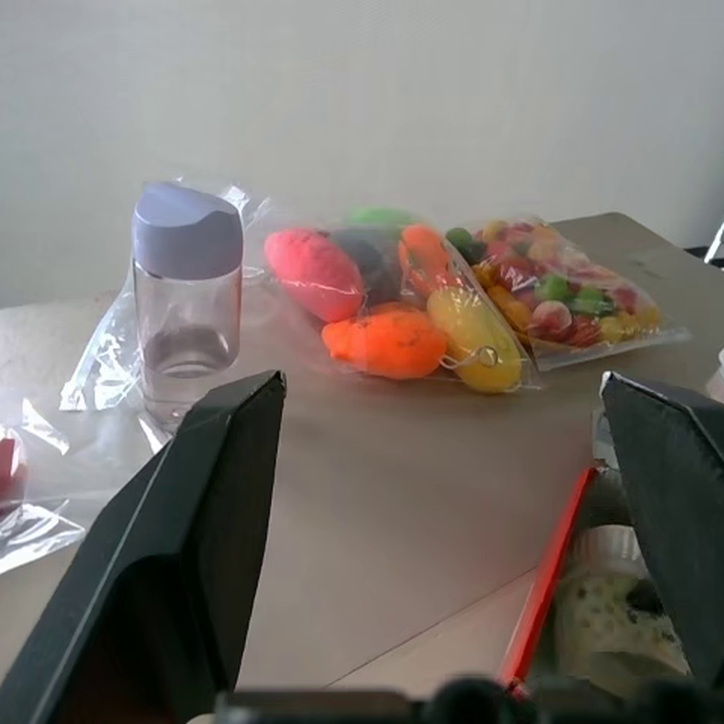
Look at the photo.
**Question:** Could you tell me the width of the lilac cap located at (x=187, y=233), in centimetres? Round it.
**Answer:** 5 cm

**Question:** Guess how far the lilac cap located at (x=187, y=233) is from the lens. (Unit: centimetres) Round it.
**Answer:** 28 cm

